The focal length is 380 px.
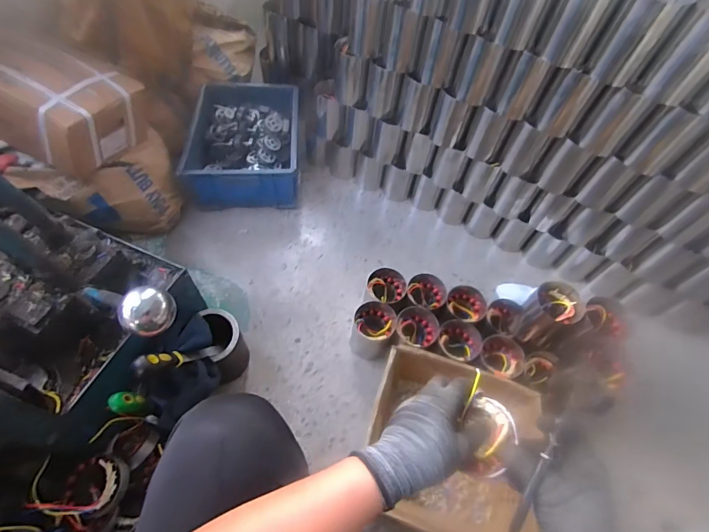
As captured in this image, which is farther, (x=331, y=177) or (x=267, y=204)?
(x=331, y=177)

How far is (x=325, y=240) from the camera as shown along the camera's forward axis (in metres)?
1.070

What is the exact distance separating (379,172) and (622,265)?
0.678 meters

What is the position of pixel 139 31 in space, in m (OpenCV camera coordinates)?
(-0.493, -0.539, 0.873)

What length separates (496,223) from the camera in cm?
105.2

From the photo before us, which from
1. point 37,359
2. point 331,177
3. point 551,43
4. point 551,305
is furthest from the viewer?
point 331,177

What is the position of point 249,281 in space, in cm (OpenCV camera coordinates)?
(-26.9, 3.8, 97.5)

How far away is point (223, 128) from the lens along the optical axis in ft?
3.530

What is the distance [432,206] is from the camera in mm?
1137

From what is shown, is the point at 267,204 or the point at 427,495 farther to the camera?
the point at 267,204

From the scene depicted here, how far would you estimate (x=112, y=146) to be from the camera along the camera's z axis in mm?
868

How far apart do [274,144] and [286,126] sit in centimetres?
6.8

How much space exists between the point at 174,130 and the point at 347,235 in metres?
0.630

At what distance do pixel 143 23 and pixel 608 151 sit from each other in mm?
1037

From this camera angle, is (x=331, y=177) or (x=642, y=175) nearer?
(x=642, y=175)

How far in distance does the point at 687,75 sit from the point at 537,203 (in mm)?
372

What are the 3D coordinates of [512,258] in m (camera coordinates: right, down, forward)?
(0.462, -0.021, 1.112)

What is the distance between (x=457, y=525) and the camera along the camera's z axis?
2.264ft

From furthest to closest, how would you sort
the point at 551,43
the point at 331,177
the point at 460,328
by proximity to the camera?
1. the point at 331,177
2. the point at 460,328
3. the point at 551,43

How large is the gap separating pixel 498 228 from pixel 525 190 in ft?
0.515

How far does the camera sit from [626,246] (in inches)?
36.29

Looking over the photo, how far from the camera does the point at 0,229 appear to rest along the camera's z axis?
1.572 feet

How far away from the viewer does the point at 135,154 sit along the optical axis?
914 millimetres
